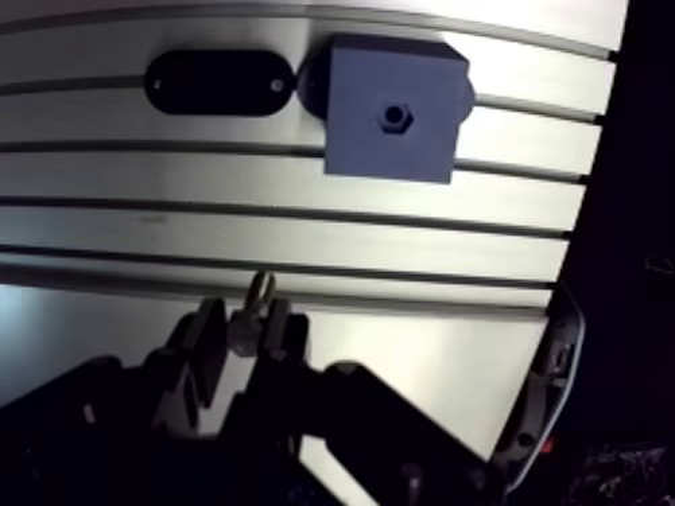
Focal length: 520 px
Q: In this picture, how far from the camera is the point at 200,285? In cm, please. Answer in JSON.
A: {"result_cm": 42.7}
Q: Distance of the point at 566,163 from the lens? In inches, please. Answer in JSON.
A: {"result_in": 14.1}
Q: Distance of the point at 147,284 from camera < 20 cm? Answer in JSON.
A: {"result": false}
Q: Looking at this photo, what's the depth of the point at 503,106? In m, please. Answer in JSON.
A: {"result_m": 0.345}
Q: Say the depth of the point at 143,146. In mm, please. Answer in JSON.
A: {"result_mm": 365}
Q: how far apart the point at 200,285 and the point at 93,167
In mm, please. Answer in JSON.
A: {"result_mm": 134}
